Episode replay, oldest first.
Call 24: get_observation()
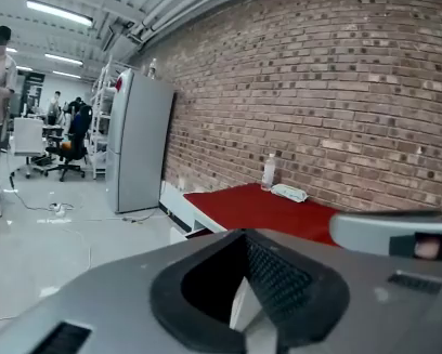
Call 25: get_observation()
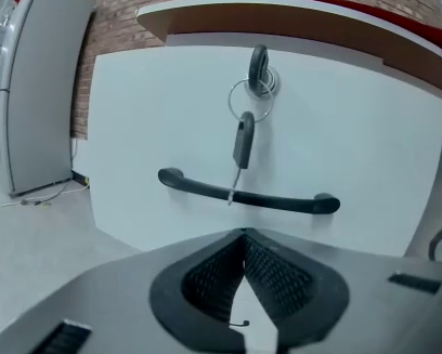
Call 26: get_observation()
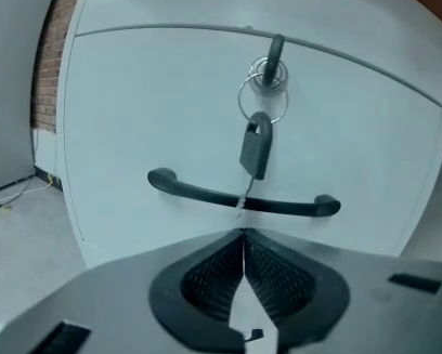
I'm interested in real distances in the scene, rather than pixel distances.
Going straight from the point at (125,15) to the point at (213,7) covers 0.13 metres.
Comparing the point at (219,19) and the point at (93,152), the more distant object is the point at (93,152).
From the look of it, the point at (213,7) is 0.13 metres from the camera.
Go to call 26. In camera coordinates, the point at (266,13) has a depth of 0.12 metres.
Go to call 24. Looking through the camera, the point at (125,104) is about 1.39 metres away.
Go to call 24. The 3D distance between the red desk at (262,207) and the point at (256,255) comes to 0.64 metres.
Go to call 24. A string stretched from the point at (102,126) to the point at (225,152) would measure 2.57 metres.
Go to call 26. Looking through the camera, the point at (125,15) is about 0.14 metres away.
